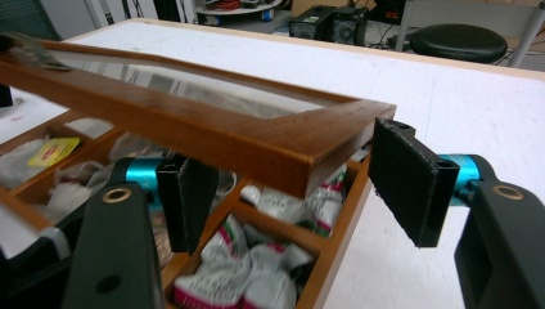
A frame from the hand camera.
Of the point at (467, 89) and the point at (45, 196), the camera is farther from the point at (467, 89).
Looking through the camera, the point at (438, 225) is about 0.08 m away.
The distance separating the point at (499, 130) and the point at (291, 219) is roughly 0.26 m.
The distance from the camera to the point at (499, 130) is 0.28 m.
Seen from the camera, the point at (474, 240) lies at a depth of 0.07 m.
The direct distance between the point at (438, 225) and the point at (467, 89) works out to 0.35 m.
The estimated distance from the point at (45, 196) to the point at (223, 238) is 0.13 m.
